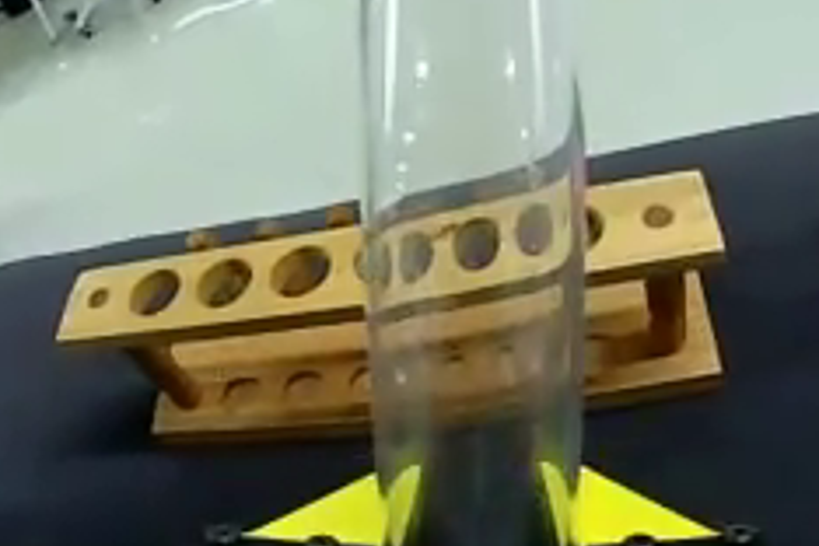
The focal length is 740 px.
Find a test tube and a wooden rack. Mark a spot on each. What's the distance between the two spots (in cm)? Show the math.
Test tube: pixel (474, 243), depth ≈ 8.9 cm
Wooden rack: pixel (250, 376), depth ≈ 30.0 cm
Difference across the image ≈ 12.6 cm
Depth difference = 30.0 − 8.9 = 21.1 cm
Total distance = √(difference across the image² + depth difference²) = √(12.6² + 21.1²) = 24.6 cm
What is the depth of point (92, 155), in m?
1.949
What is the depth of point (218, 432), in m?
0.285
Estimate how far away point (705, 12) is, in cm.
188.6
